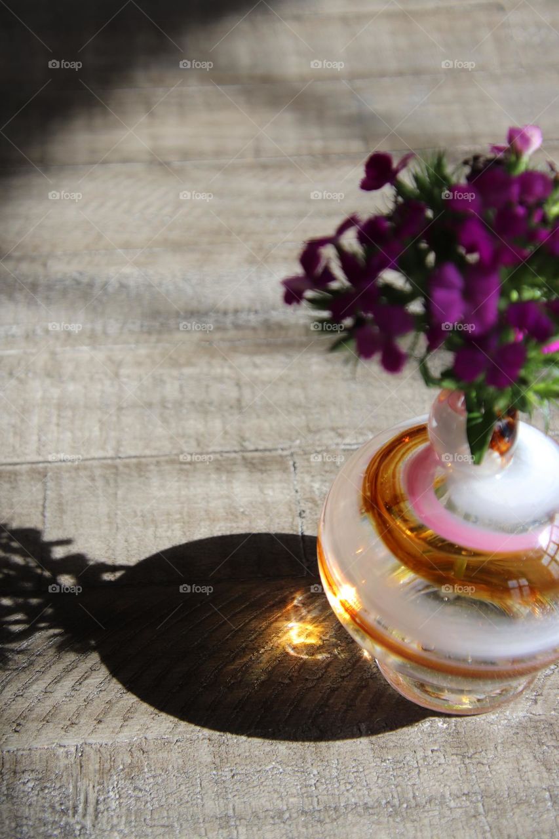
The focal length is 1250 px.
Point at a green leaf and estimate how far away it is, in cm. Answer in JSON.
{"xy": [478, 427], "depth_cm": 34.1}
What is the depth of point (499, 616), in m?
0.37
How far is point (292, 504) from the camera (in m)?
0.52
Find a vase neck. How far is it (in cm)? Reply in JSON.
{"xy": [457, 436], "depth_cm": 35.4}
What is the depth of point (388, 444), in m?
0.41
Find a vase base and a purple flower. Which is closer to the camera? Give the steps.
Vase base: pixel (456, 694), depth ≈ 44.3 cm
Purple flower: pixel (316, 265), depth ≈ 32.0 cm
Comparison: 32.0 < 44.3
Answer: purple flower
